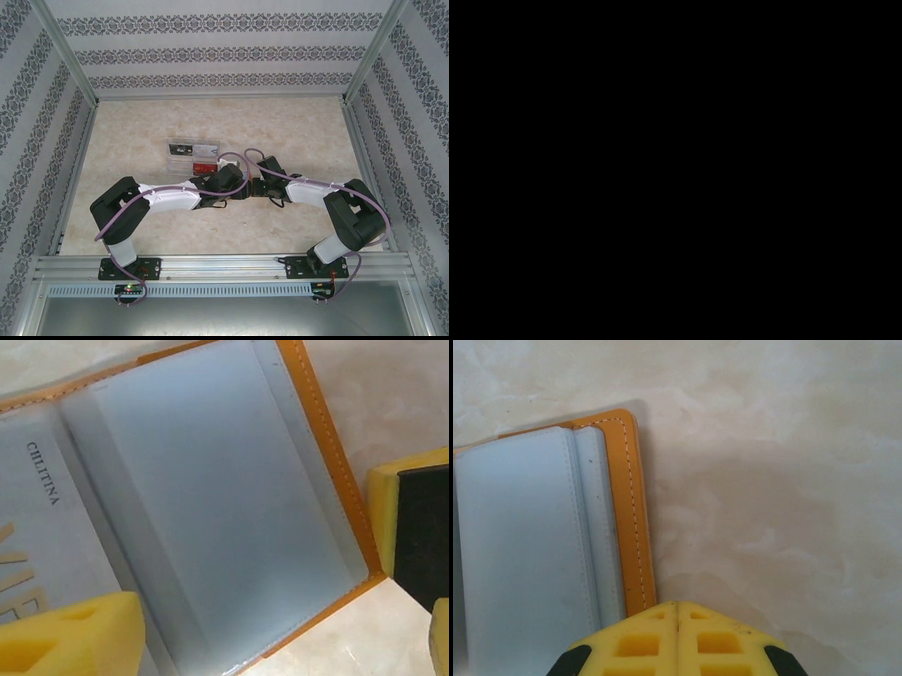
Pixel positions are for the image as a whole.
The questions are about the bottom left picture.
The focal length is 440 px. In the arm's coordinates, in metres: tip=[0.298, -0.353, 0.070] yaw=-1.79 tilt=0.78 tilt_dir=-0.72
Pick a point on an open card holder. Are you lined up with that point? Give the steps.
Open card holder: at (213, 521)
Spot straight below the gripper: (225, 597)
Error right in the picture ≈ -0.005 m
Error up in the picture ≈ 0.022 m
Picture right, in the arm's axes = (cos(yaw), sin(yaw)) = (cos(-1.79), sin(-1.79)) = (-0.217, -0.976)
Picture up, in the arm's axes = (-sin(yaw), cos(yaw)) = (0.976, -0.217)
Move = error right * picture right + error up * picture up = -0.005 * (-0.217, -0.976) + 0.022 * (0.976, -0.217) = (0.023, 0.000) m
New position = tip + move = (0.298, -0.353) + (0.023, 0.000) = (0.321, -0.353) m
Length of the move = sqrt(0.023^2 + 0.000^2) = 0.023 m
Lined up (within 0.02 m)? 0.023 >= 0.02, so no
